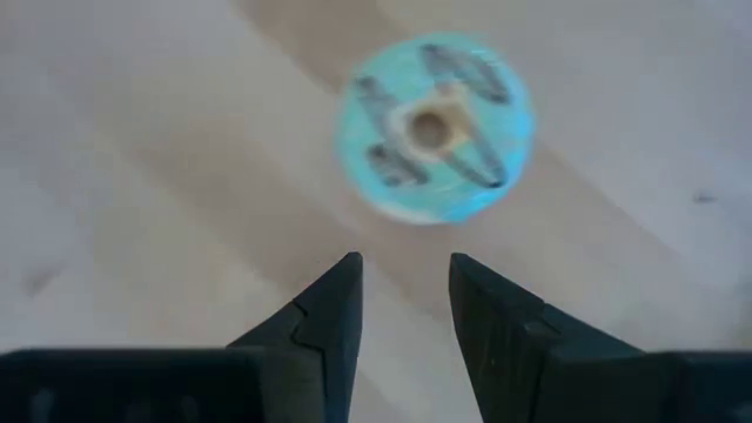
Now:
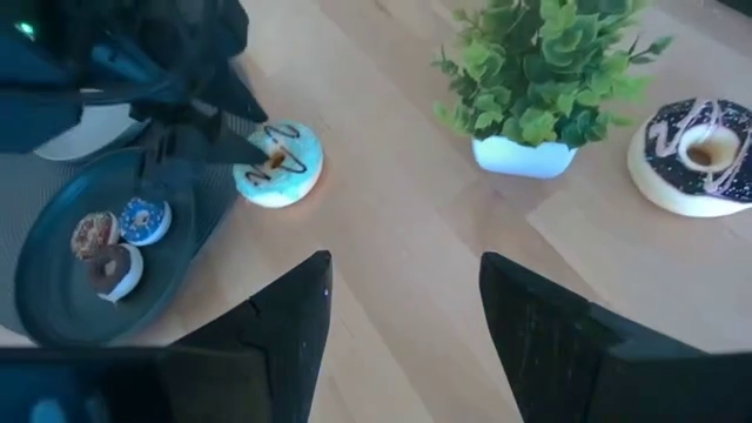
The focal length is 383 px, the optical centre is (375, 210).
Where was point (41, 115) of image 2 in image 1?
moved
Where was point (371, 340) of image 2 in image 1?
[130, 173]
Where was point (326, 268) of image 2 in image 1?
on the gripper
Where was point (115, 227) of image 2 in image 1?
out of view
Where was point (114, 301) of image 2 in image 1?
out of view
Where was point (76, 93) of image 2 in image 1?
moved
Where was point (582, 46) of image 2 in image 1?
out of view
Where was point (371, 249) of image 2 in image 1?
[102, 49]
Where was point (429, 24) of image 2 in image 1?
out of view
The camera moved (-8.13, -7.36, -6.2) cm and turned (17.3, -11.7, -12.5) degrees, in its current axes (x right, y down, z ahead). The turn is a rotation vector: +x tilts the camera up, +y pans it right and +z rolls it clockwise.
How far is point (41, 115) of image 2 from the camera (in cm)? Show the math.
Match in image 1: it moved, so can't triangulate
Estimated depth: about 18.4 cm
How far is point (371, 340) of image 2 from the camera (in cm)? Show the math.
Match in image 1: (130, 173)
Lens distortion: small
With the camera's turn undone = (130, 173) rotated by (-17.3, 11.7, 12.5) degrees = (229, 248)
Parallax in x = 229 - 371 = -142 px
Pixels from centre = 229 - 375 = -146 px
Depth = (focal length * move right - pixels from centre * move ahead) / parallax = (383 * (-8.13) - (-146) * (-6.2)) / (-142) = (-3113.79 - 905.2) / (-142) = -4018.99 / (-142) = 28.3 cm
